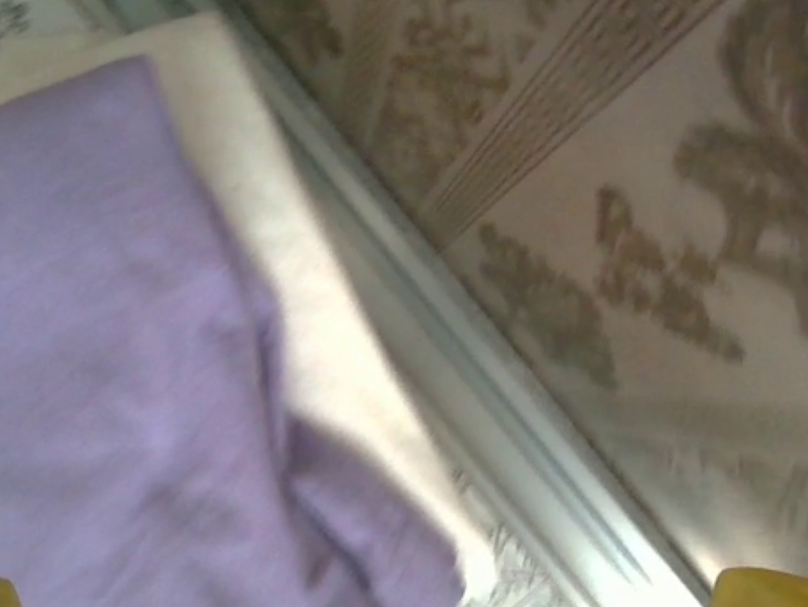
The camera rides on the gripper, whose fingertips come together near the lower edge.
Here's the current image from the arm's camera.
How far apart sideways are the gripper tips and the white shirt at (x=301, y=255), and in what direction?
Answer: It's 1.8 cm to the left.
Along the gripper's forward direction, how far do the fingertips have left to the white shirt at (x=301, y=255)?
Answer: Still 13.8 cm.
